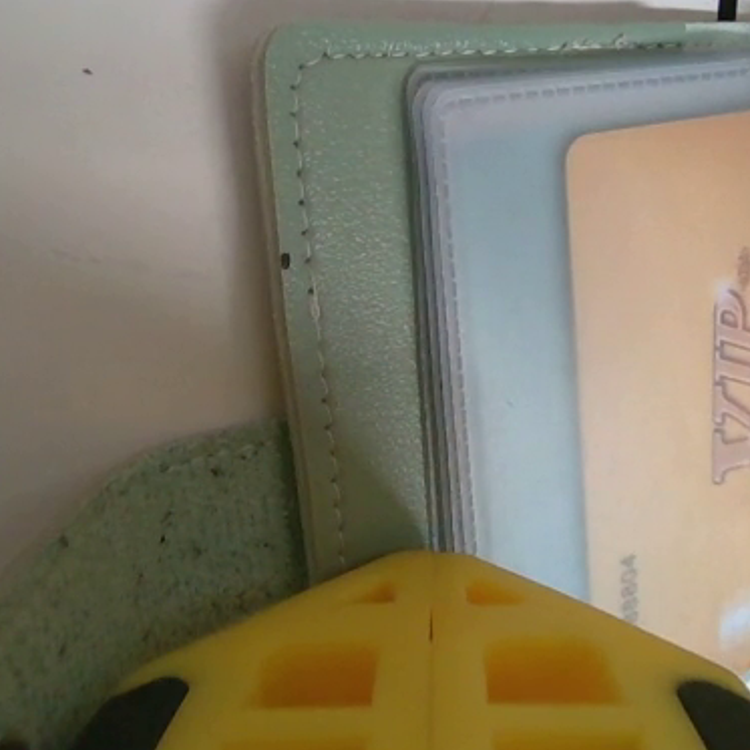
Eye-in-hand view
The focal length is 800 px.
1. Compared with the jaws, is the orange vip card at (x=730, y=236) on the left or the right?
Confirmed: right.
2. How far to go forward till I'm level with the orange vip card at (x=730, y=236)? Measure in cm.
2.9 cm or so.
